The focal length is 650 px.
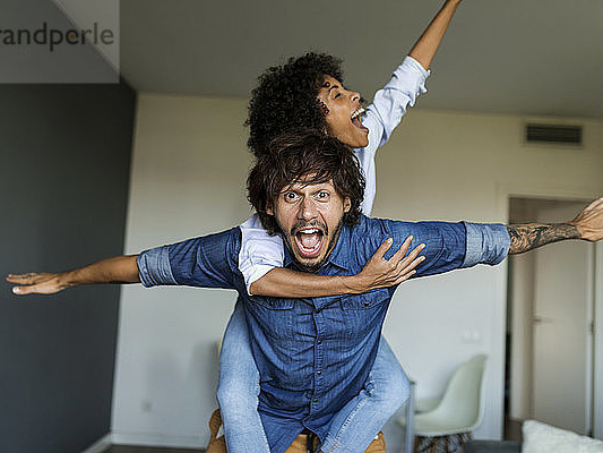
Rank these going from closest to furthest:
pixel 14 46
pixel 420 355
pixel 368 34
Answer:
pixel 14 46 < pixel 368 34 < pixel 420 355

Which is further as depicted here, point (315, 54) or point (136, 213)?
point (136, 213)

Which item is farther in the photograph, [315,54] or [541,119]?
[541,119]

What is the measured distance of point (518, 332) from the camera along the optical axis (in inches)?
282

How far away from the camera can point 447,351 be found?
17.2 ft

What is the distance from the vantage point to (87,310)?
14.7 feet

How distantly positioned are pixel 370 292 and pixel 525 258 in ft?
20.2

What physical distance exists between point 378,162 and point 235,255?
12.8 feet

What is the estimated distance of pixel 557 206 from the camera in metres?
6.02

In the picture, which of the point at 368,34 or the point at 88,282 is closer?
the point at 88,282

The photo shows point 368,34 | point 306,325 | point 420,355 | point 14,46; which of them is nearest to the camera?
point 306,325

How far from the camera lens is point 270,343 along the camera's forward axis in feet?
5.34

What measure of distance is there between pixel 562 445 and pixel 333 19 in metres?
2.51

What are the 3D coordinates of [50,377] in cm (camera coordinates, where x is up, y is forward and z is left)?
(-92, 394, 153)

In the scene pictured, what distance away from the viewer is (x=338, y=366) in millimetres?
1634

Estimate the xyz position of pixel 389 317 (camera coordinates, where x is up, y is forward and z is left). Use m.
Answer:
(-0.74, 5.27, -0.71)

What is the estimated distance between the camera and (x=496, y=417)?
5.19 meters

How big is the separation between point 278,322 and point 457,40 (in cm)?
293

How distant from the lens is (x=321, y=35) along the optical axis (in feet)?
13.0

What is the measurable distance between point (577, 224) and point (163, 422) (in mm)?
4284

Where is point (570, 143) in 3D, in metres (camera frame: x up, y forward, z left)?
(0.68, 5.38, -2.21)

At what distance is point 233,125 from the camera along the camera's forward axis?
5.31m

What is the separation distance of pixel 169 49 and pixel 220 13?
72 cm
